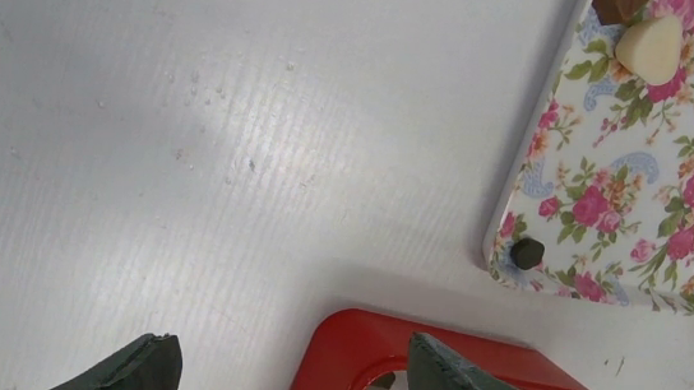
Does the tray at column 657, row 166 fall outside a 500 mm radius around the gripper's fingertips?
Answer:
No.
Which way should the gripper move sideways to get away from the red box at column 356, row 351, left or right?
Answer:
left
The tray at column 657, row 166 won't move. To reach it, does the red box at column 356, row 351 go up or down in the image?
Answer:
up
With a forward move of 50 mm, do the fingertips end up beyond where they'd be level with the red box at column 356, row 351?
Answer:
No.
